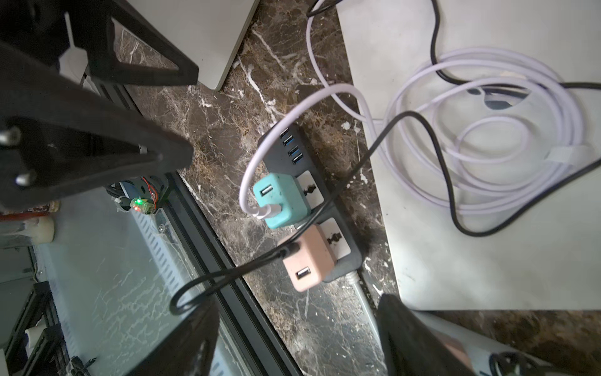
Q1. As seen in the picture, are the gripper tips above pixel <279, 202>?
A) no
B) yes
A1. A)

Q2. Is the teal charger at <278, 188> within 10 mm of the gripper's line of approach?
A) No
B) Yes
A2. A)

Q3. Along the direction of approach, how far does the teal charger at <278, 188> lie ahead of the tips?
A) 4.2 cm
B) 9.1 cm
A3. B)

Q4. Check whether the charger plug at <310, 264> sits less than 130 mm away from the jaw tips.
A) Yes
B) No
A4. A)

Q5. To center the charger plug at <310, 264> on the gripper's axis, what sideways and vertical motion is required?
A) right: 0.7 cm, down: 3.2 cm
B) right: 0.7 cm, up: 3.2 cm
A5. A)

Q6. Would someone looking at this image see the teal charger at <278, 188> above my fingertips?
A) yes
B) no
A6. A)

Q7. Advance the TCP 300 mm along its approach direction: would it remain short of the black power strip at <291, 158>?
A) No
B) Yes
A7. A)

